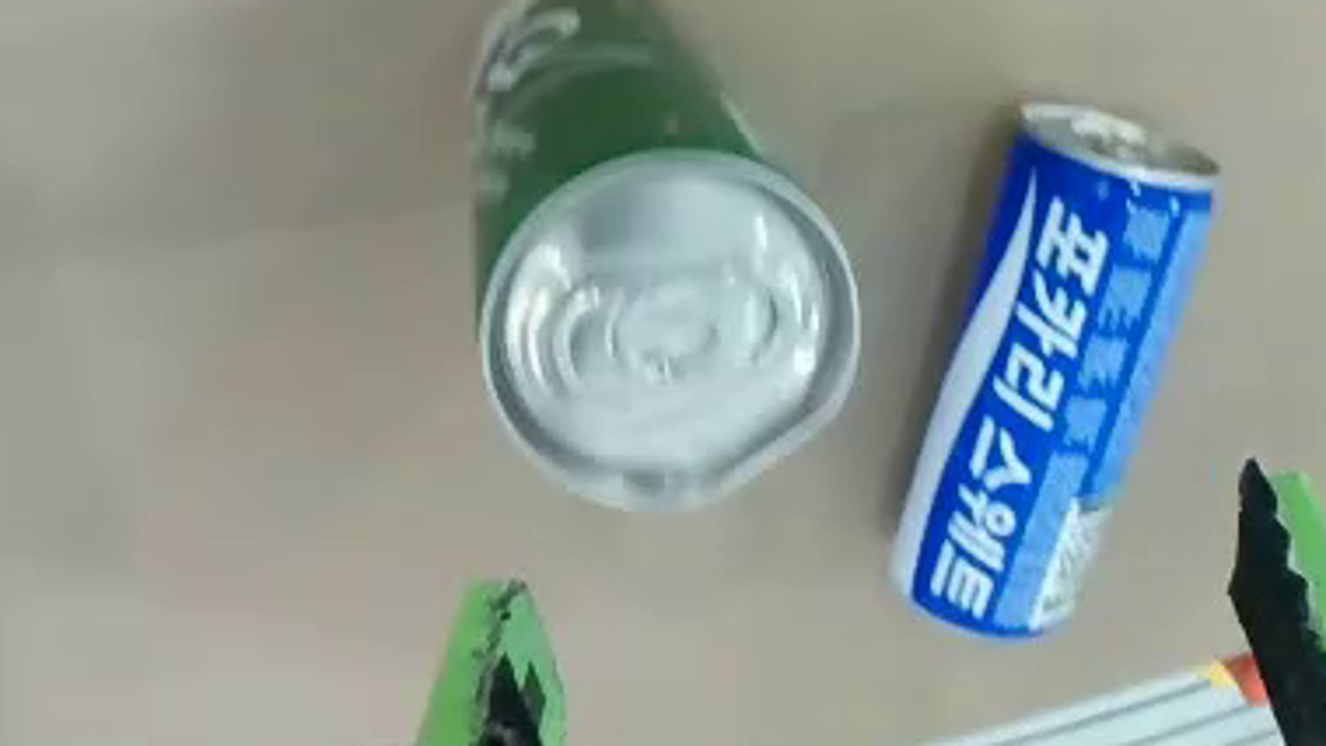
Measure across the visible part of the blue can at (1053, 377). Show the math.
Physical span ≈ 5.1 cm
Edge pixels: (954, 348), (1149, 405)
Span in the image = sqrt((1149 - 954)^2 + (405 - 348)^2) = 203 px
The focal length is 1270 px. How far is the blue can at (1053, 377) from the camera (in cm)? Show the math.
Depth = focal length * physical span / span in the image = 1270 * 5.1 / 203 = 31.9 cm
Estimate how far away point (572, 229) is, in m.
0.16
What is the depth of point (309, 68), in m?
0.27
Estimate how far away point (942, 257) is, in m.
0.33
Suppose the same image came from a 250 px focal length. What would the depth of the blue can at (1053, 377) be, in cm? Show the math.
Depth = focal length * physical span / span in the image = 250 * 5.1 / 203 = 6.3 cm
